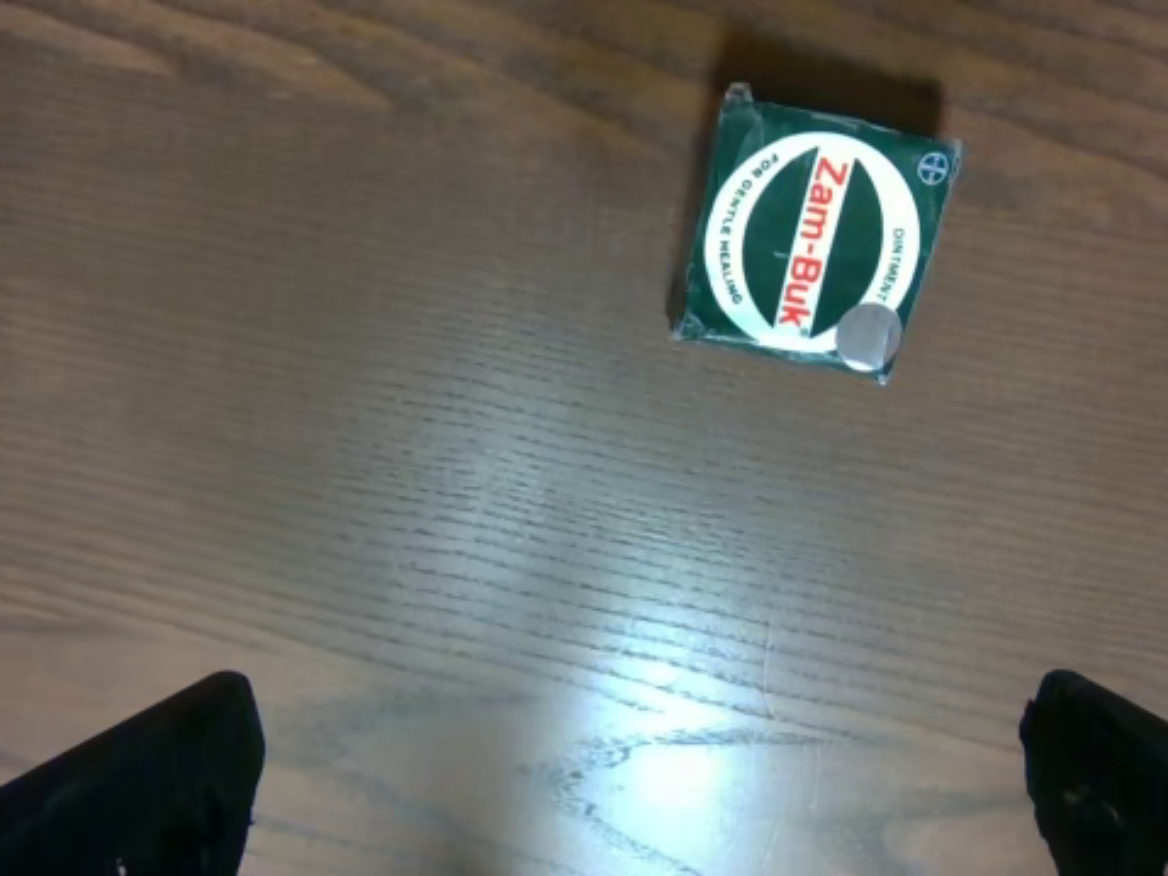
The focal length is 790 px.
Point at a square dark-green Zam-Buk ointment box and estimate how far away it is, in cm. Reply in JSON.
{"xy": [826, 198], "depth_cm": 19.9}
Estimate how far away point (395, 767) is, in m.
0.28
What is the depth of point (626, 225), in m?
0.23
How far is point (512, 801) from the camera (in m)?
0.28
